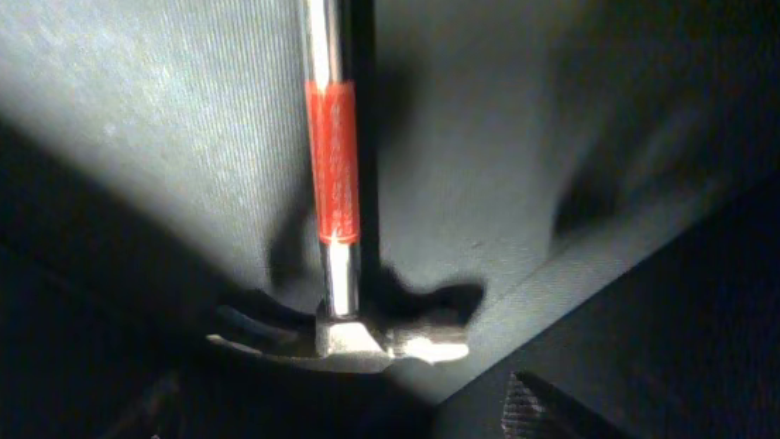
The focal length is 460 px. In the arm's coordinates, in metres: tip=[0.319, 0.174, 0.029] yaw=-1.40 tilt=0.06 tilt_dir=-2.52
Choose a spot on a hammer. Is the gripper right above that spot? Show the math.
Hammer: at (343, 340)
Where the gripper would land: (338, 321)
Error right in the picture ≈ 0.001 m
Error up in the picture ≈ -0.007 m
Picture right, in the arm's axes = (cos(yaw), sin(yaw)) = (cos(-1.40), sin(-1.40)) = (0.170, -0.985)
Picture up, in the arm's axes = (-sin(yaw), cos(yaw)) = (0.985, 0.170)
Move = error right × picture right + error up × picture up = 0.001 × (0.170, -0.985) + (-0.007) × (0.985, 0.170) = (-0.007, -0.002) m
Target = tip + move = (0.319, 0.174) + (-0.007, -0.002) = (0.312, 0.172) m
Distance to move = √((-0.007)² + (-0.002)²) = 0.007 m
Lined up (within 0.02 m)? 0.007 < 0.02, so yes
